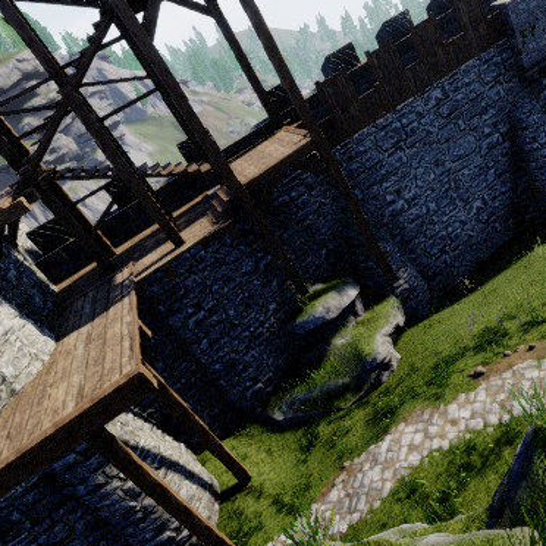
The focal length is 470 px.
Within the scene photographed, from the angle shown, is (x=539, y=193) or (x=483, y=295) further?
(x=539, y=193)

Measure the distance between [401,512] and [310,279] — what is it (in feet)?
26.1

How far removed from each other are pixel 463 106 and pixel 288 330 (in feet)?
35.0

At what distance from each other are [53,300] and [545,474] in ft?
49.9

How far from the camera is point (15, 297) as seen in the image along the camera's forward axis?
14.4m

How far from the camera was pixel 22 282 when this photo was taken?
1540 centimetres

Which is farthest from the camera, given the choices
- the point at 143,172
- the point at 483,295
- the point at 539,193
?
the point at 539,193

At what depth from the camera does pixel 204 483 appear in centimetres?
1378

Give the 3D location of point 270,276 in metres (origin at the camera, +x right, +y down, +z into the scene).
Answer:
(0.05, 0.06, 15.81)

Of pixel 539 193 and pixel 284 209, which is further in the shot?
pixel 539 193

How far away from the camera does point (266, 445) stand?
49.9 ft

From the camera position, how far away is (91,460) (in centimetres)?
1223

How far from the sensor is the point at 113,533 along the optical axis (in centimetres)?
1297

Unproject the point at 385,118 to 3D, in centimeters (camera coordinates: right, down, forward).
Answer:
(406, -558, 1601)

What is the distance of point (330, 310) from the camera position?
1555cm

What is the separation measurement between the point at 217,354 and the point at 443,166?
10.8 m

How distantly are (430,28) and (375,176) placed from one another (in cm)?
554

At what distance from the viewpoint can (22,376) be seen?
12.1m

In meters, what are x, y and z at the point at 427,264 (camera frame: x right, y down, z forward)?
(6.48, -0.37, 18.69)

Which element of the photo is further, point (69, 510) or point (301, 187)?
point (301, 187)

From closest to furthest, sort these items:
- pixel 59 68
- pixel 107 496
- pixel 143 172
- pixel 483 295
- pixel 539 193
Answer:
1. pixel 107 496
2. pixel 59 68
3. pixel 143 172
4. pixel 483 295
5. pixel 539 193

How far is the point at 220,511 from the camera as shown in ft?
45.3

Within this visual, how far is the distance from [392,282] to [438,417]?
626 cm
